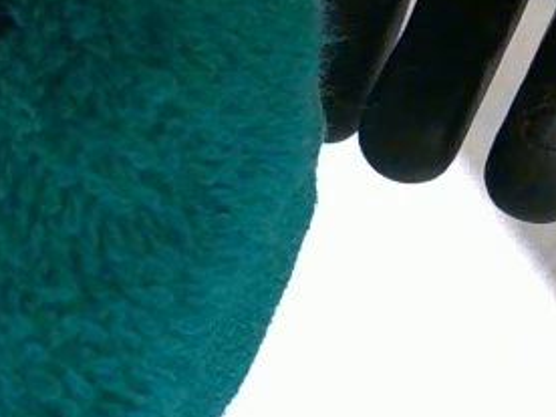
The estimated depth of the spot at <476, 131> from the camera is 76 centimetres.
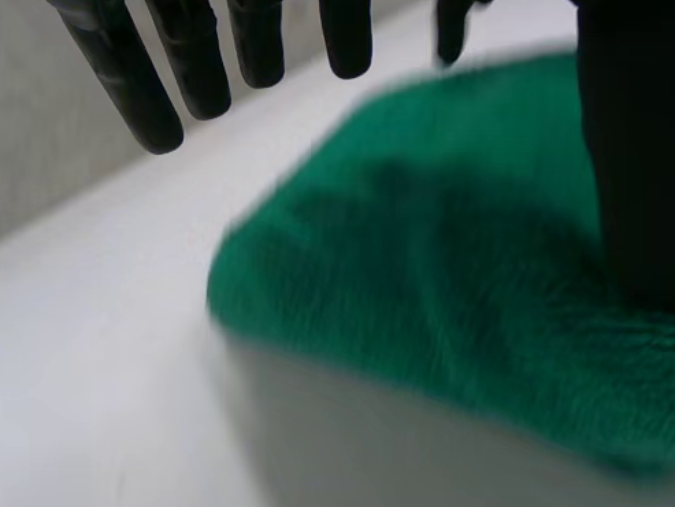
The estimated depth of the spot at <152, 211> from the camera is 53 centimetres.
